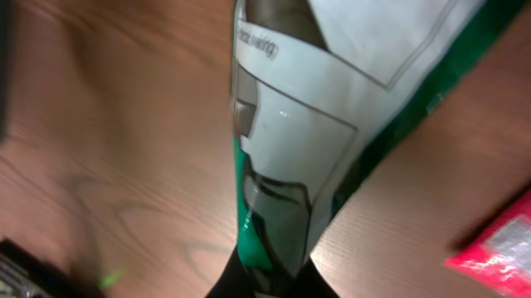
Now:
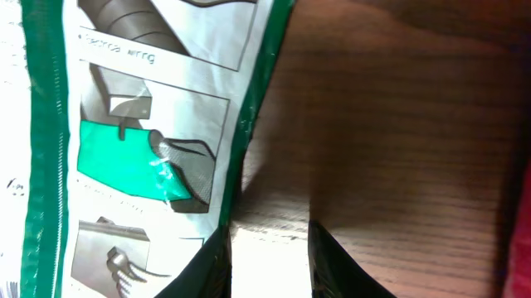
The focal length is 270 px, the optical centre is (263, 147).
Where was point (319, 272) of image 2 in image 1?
on the gripper
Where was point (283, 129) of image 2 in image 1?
[429, 164]
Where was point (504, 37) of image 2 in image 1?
out of view
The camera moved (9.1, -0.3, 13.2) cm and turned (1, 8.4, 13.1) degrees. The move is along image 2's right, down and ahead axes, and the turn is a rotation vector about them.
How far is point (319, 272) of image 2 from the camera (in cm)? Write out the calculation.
In image 1: it moves with the camera, so can't triangulate
Depth by eye: about 7.7 cm
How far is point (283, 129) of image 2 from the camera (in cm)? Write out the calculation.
In image 1: (429, 164)
Lens distortion: small
Without the rotation = (429, 164) rotated by (-1, -8.4, -13.1) degrees = (379, 136)
Shift in x = 379 - 283 = 96 px
Pixels from centre = 379 - 263 = 116 px
Depth = (focal length * move right - pixels from centre * move ahead) / shift = (270 * 9.1 - 116 * 13.2) / 96 = (2457 - 1531.2) / 96 = 925.8 / 96 = 9.6 cm
